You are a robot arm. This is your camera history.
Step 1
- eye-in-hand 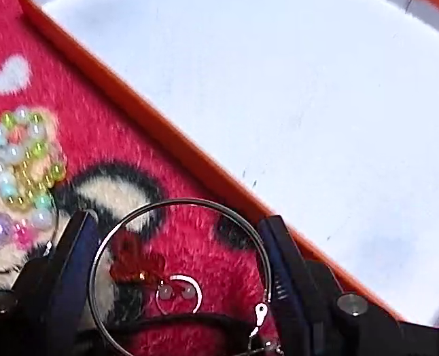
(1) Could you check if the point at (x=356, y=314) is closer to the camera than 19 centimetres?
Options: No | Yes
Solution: Yes
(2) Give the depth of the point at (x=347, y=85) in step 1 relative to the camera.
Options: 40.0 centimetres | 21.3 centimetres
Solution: 21.3 centimetres
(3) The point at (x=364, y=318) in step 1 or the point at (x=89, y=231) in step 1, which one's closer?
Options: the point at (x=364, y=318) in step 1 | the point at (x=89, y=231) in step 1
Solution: the point at (x=364, y=318) in step 1
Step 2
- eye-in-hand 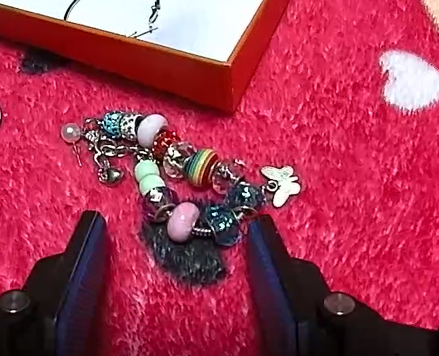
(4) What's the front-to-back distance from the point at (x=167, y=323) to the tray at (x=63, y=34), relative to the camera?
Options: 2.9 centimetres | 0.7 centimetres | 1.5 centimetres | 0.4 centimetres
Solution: 2.9 centimetres
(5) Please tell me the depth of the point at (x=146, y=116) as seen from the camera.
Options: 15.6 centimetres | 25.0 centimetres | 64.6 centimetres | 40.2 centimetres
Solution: 15.6 centimetres
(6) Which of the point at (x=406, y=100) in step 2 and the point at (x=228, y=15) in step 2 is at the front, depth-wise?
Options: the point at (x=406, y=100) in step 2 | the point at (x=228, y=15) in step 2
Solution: the point at (x=406, y=100) in step 2
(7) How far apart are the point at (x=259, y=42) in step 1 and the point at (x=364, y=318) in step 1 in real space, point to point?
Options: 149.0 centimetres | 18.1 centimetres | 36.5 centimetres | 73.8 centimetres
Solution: 18.1 centimetres
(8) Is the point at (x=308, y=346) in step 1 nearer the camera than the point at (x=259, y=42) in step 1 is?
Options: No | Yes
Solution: Yes
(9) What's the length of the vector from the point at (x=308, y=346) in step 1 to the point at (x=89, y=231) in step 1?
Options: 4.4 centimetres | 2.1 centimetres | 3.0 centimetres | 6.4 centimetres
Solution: 6.4 centimetres
